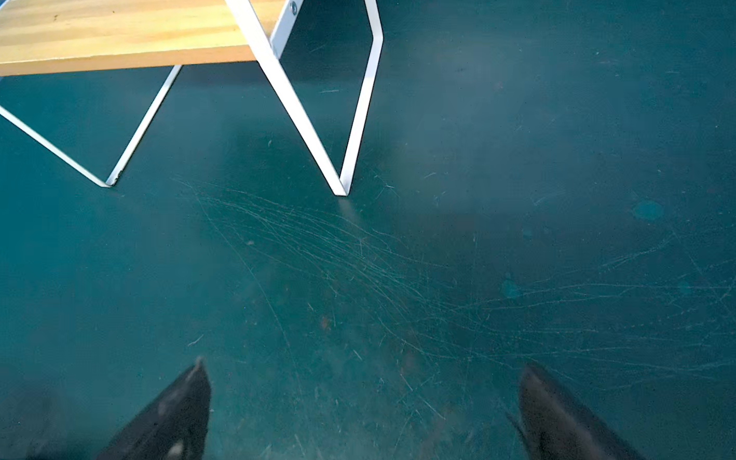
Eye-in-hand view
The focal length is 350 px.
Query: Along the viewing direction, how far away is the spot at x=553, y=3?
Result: ~0.375 m
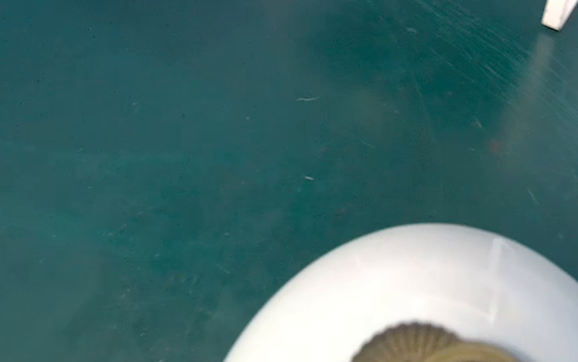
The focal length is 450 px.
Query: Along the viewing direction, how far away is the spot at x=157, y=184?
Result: ~0.264 m
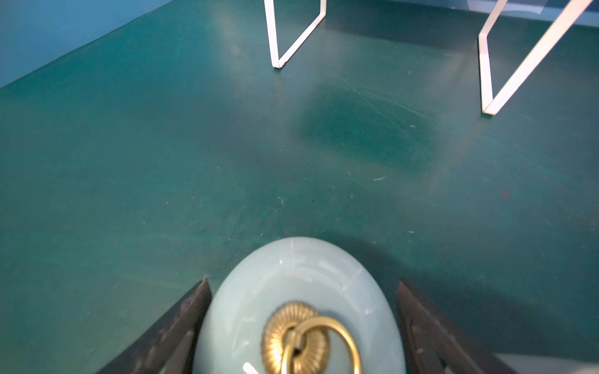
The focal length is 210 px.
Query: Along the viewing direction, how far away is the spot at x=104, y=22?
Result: ~0.425 m
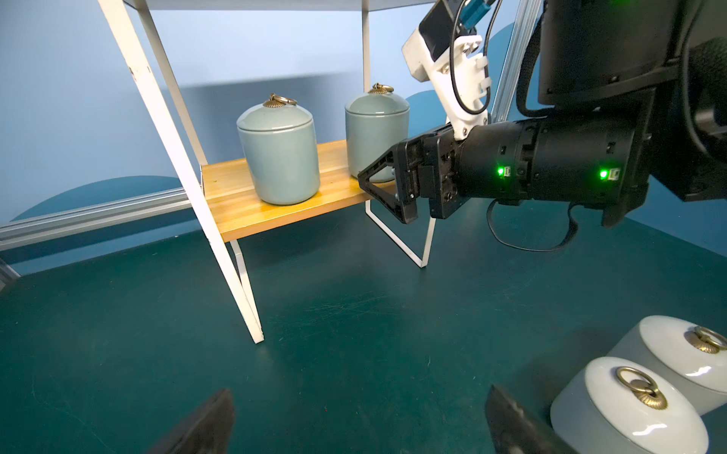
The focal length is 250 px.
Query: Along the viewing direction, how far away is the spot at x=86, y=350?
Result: ~0.322 m
